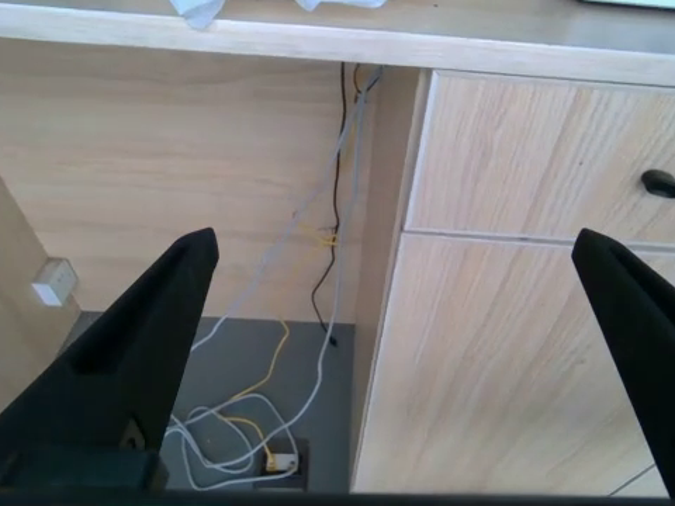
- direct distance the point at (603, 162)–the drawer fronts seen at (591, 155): 1.1 centimetres
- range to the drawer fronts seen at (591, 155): 30.3 centimetres
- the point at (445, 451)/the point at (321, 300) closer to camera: The point at (445, 451)
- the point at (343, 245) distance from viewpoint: 105.1 centimetres
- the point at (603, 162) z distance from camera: 30.6 centimetres
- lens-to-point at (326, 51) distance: 26.6 centimetres
